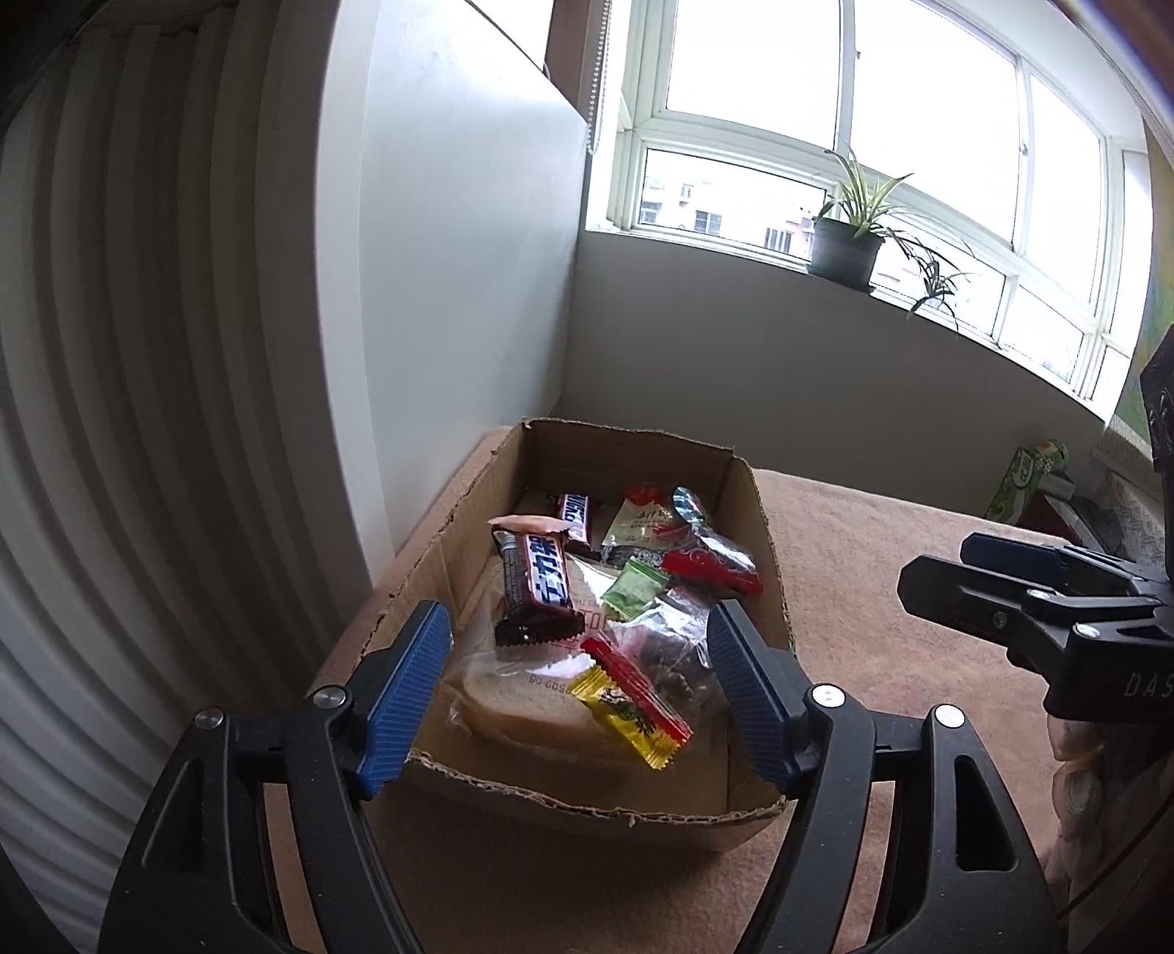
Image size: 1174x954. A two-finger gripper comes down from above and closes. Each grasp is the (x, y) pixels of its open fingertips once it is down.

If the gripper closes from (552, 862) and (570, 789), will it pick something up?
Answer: Yes

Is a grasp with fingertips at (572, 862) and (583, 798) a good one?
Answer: Yes

